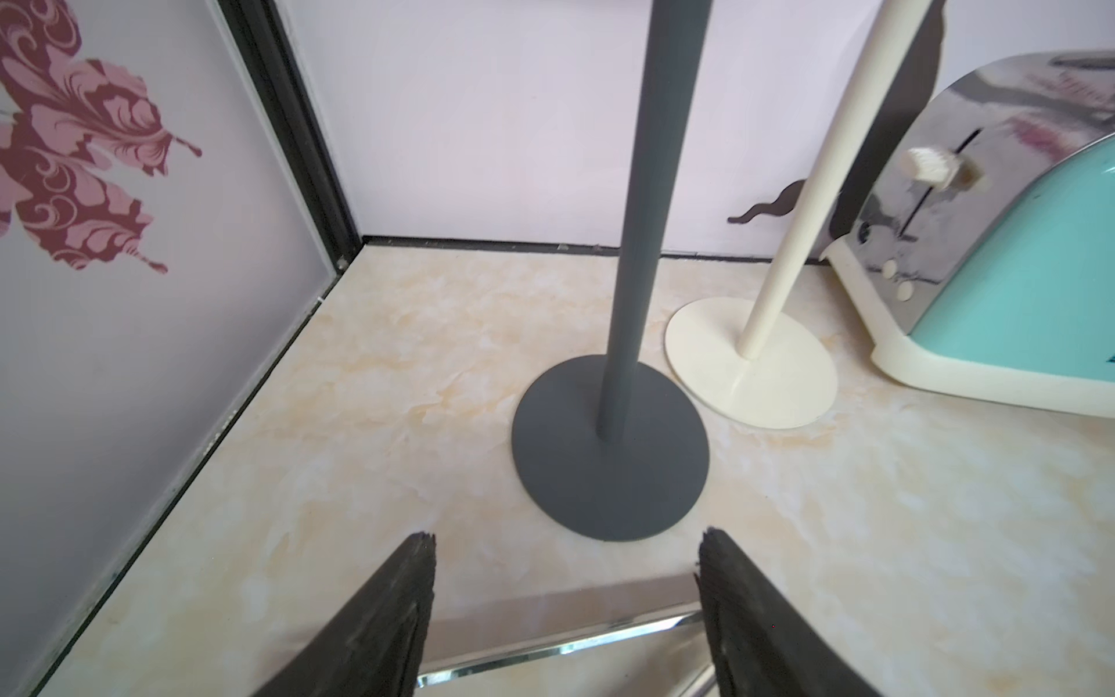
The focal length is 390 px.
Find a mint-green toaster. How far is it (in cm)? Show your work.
Position in the image: (973, 259)
Endpoints: (970, 74), (970, 396)
Span in the image = 396 − 74 = 322 px
True span ≈ 22.8 cm
Depth = focal length × true span / span in the image = 390 × 22.8 / 322 = 27.6 cm
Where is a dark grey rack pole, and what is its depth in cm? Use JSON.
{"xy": [610, 441], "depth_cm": 27.0}
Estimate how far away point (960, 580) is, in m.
0.22
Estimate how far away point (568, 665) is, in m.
0.19
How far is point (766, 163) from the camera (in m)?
0.41
